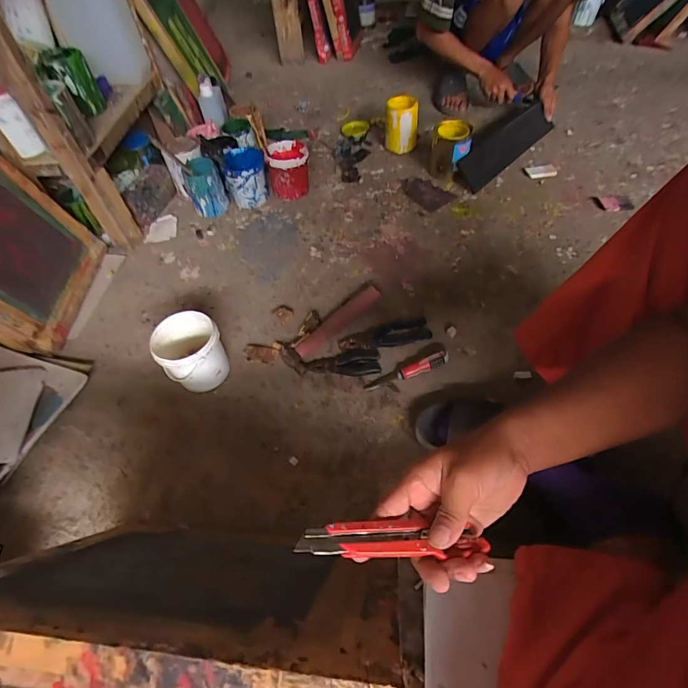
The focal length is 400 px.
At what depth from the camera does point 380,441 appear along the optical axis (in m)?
0.728

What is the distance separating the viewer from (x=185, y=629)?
0.336 meters

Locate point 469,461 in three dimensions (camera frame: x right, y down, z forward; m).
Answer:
(0.107, 0.100, 0.345)

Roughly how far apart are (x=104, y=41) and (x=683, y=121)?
1.601m

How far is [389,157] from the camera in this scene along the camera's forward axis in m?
1.213

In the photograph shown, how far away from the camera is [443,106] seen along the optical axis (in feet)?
4.263

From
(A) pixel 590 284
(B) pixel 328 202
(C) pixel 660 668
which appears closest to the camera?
(C) pixel 660 668

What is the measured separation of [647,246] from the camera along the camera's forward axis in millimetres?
476

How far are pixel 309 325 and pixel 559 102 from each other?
1.104 metres

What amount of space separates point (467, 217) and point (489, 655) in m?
0.904

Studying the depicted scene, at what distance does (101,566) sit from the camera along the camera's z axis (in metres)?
0.463

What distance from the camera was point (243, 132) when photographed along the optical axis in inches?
45.33

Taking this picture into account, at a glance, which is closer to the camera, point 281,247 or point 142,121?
point 281,247

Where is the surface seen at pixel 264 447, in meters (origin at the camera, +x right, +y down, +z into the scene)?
(-0.147, 0.192, 0.752)

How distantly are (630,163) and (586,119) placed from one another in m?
0.246

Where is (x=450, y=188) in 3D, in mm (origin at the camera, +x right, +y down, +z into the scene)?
(292, -426, 1109)

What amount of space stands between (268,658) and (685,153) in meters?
1.460

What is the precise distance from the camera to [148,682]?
299 mm

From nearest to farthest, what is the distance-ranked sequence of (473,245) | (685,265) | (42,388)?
(685,265) → (42,388) → (473,245)

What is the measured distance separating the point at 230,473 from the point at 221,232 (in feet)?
2.229

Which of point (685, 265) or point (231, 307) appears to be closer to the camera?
point (685, 265)

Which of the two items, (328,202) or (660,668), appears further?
(328,202)

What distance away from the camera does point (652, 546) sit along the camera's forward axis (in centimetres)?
49.4
